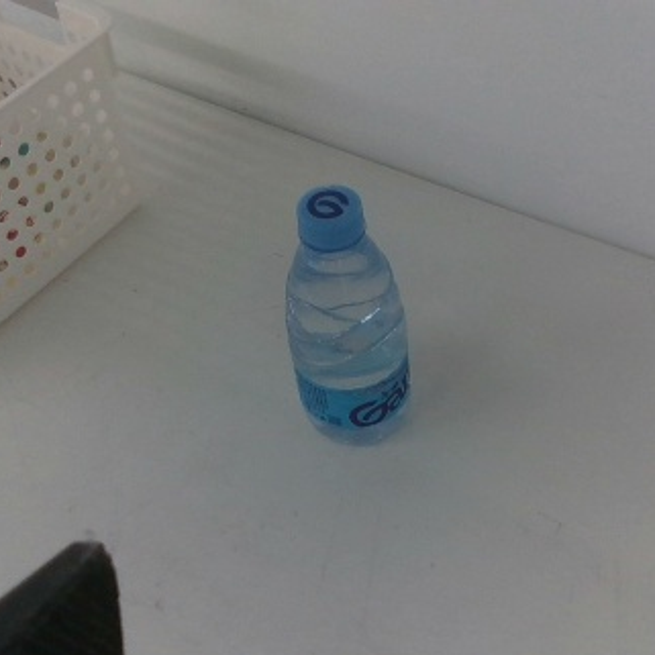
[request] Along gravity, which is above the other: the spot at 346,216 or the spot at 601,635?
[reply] the spot at 346,216
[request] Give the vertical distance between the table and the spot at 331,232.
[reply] 16.3 cm
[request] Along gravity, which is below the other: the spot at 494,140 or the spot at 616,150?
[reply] the spot at 494,140
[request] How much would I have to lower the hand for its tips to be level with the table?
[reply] 34.7 cm
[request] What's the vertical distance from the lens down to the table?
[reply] 46.0 cm
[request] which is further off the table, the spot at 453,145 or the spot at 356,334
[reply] the spot at 356,334
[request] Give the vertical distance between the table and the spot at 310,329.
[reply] 10.1 cm
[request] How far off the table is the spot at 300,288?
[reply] 12.3 cm
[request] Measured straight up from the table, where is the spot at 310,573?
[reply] 0.0 cm
